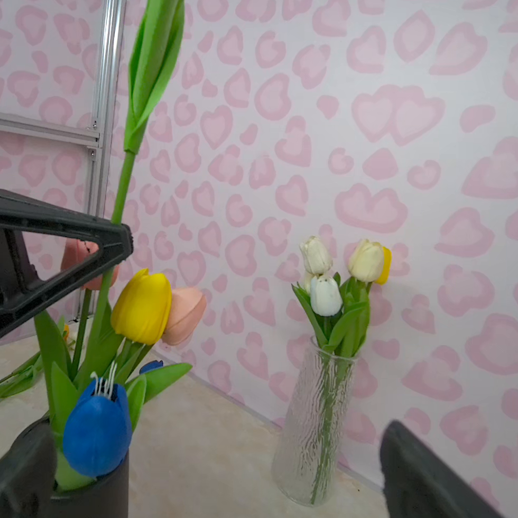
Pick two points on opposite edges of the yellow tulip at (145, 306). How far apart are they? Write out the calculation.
True size ~ 3.3 cm
Opposite edges: (119, 295), (168, 316)
Size in the image = sqrt((168 - 119)**2 + (316 - 295)**2) = 53 px
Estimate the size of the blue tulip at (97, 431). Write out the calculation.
True size ~ 3.7 cm
Opposite edges: (93, 476), (101, 394)
Size in the image = sqrt((101 - 93)**2 + (476 - 394)**2) = 82 px
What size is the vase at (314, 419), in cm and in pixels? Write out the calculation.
True size ~ 19.6 cm
Opposite edges: (295, 501), (330, 353)
Size in the image = sqrt((330 - 295)**2 + (501 - 353)**2) = 152 px
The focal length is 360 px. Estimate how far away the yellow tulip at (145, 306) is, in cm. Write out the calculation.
Depth = focal length * true size / size in the image = 360 * 3.3 / 53 = 22.4 cm
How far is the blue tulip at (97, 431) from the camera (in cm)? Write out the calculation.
Depth = focal length * true size / size in the image = 360 * 3.7 / 82 = 16.2 cm
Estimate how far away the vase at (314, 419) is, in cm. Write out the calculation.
Depth = focal length * true size / size in the image = 360 * 19.6 / 152 = 46.4 cm
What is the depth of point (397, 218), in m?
0.513
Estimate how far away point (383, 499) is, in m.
0.499
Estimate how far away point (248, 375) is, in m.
0.661
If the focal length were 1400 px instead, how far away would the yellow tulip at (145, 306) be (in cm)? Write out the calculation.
Depth = focal length * true size / size in the image = 1400 * 3.3 / 53 = 87.2 cm
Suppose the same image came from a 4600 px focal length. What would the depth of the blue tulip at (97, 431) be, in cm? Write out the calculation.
Depth = focal length * true size / size in the image = 4600 * 3.7 / 82 = 207.6 cm
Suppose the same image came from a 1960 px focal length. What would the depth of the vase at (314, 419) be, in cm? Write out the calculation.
Depth = focal length * true size / size in the image = 1960 * 19.6 / 152 = 252.7 cm
